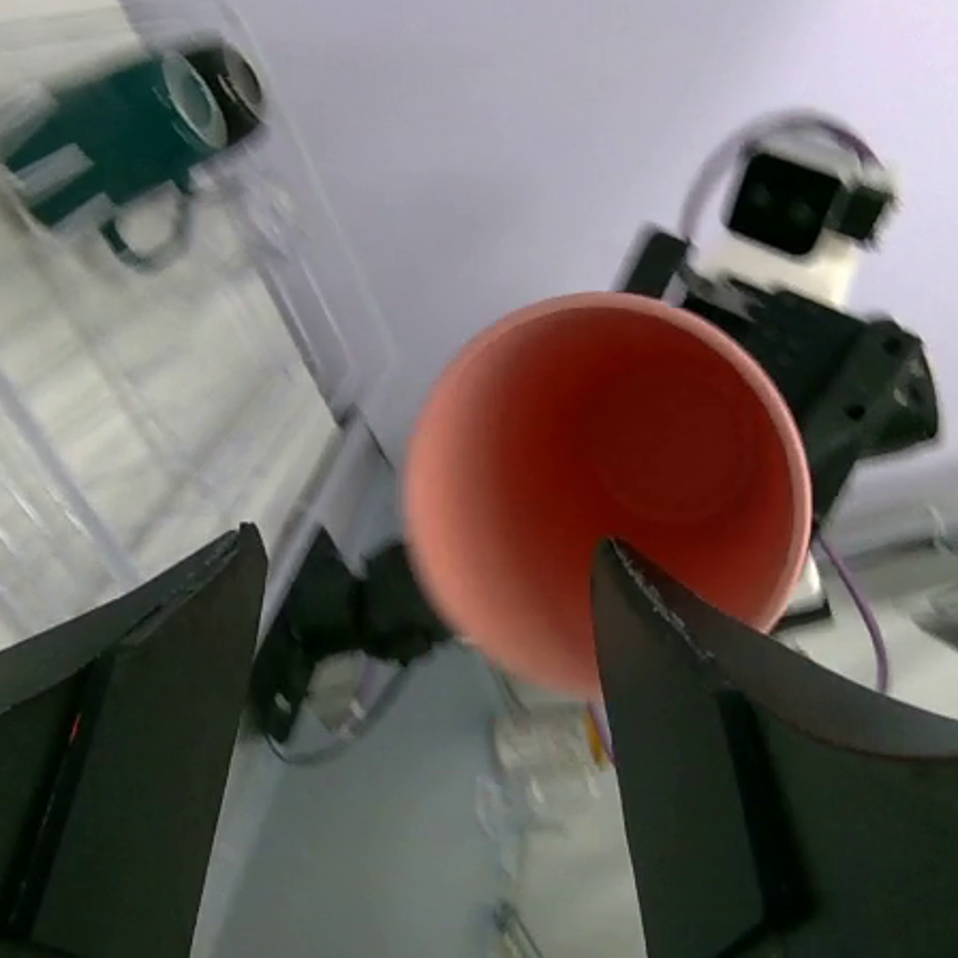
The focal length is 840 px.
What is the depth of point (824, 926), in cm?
6.0
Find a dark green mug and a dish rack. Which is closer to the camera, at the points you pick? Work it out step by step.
Dark green mug: at (116, 135), depth ≈ 46.6 cm
Dish rack: at (80, 413), depth ≈ 52.2 cm
Compare the depths: 46.6 < 52.2
Answer: dark green mug
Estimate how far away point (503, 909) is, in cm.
93.5
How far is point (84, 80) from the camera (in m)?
0.470
